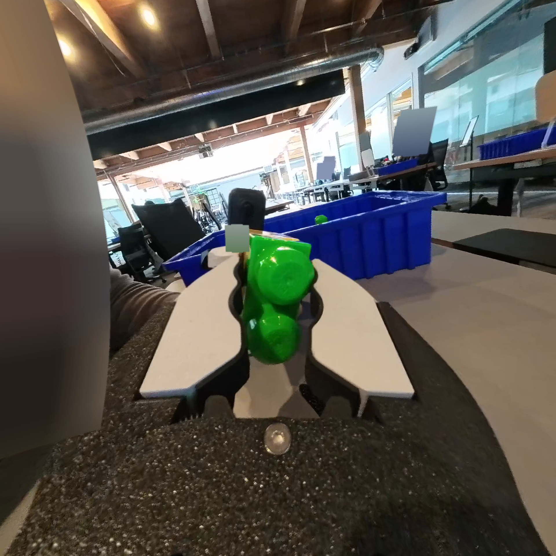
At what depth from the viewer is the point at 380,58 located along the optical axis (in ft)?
13.799

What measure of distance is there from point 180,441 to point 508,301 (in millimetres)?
315

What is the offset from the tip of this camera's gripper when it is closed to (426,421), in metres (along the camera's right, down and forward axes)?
(0.036, 0.044, -0.088)

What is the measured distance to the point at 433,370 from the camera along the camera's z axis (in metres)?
0.066

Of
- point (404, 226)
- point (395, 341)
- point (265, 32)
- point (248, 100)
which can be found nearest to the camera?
point (395, 341)

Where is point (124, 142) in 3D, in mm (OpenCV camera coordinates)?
(-2955, -2599, 4488)

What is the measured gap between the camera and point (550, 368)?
16.2 cm

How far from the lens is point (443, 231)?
472 millimetres

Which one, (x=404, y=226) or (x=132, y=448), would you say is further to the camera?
(x=404, y=226)

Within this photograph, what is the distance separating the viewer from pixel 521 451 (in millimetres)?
125

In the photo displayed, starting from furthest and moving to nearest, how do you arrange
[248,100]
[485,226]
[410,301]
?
1. [248,100]
2. [485,226]
3. [410,301]

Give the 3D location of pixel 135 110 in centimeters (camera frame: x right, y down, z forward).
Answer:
(-239.6, -282.6, 393.5)

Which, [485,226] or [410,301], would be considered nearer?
[410,301]

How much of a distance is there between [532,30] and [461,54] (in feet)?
3.505

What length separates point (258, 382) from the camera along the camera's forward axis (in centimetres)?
22.0

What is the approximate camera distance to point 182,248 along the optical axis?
4.047ft

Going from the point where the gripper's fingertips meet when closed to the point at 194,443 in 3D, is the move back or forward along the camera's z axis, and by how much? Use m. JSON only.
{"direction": "back", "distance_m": 0.095}

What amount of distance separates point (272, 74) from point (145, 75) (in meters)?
2.049

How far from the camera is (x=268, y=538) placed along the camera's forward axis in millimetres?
37

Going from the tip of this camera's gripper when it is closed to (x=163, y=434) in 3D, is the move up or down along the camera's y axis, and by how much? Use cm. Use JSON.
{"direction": "down", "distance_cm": 4.3}

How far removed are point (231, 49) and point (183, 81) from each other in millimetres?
985

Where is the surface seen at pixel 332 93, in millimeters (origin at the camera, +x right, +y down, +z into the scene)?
(1087, -3652, 4622)

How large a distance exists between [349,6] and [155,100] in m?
3.520

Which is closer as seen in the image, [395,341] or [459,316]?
[395,341]

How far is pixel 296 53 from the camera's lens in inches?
161.69

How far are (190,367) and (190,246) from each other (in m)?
0.431

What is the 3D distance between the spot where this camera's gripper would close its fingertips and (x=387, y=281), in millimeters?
254
